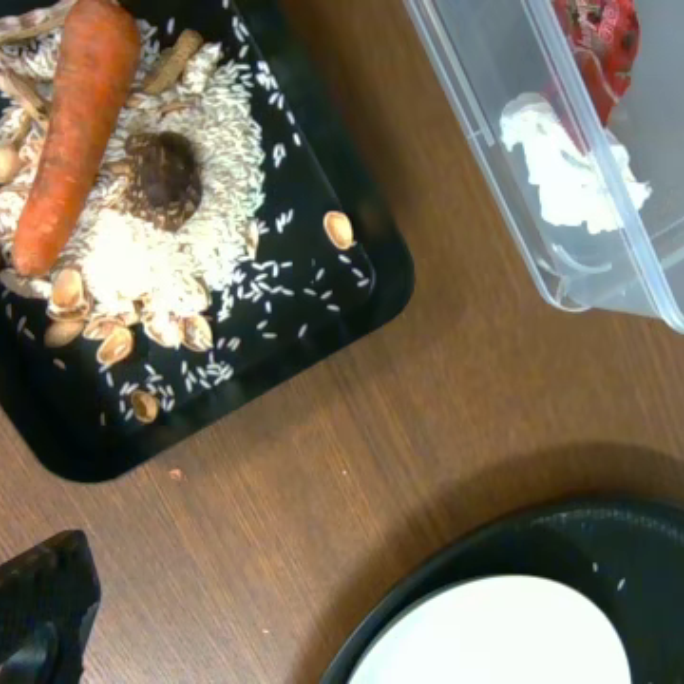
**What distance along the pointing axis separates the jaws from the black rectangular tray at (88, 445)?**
172 mm

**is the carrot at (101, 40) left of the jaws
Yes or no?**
Yes

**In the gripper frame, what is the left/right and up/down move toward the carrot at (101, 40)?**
Left 126 mm, up 73 mm

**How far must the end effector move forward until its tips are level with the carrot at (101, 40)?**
216 mm

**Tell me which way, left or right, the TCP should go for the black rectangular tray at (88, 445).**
Left

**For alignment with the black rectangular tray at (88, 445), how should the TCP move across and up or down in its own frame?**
Left 150 mm, down 101 mm

